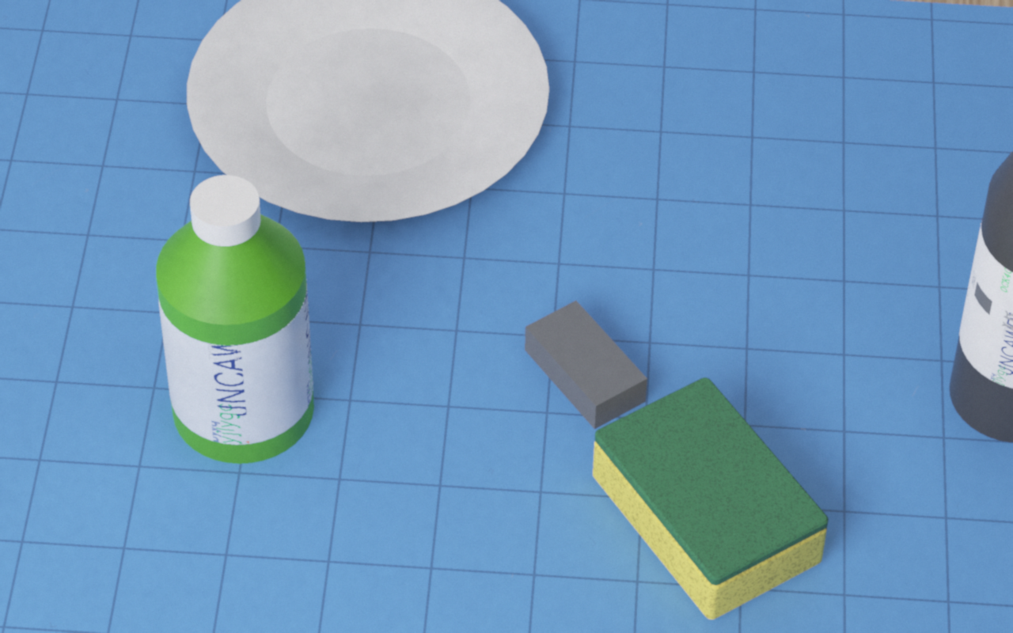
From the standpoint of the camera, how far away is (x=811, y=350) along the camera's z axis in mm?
1444

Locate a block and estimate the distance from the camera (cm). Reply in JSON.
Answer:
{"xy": [586, 364], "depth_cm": 141.4}

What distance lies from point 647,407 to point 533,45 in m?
0.260

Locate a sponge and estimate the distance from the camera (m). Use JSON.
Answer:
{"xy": [709, 498], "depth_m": 1.345}

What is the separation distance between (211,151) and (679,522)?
33.1cm

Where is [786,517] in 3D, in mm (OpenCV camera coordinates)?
(125, 90, 1339)

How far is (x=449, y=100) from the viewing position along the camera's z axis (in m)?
1.543

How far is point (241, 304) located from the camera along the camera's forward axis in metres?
1.317

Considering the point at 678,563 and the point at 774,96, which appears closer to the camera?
the point at 678,563

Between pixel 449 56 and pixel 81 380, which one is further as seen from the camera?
pixel 449 56

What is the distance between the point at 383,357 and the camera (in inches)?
56.62

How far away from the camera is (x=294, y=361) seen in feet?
4.467

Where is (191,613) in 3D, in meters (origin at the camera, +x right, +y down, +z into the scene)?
(-0.141, 0.133, 1.342)

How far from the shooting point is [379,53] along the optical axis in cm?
156.4

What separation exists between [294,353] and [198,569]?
0.351 ft

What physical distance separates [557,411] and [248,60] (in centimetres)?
27.2

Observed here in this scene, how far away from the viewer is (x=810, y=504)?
52.88 inches

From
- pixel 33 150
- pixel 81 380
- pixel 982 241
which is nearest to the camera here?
pixel 982 241

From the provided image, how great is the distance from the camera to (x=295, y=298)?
4.372ft
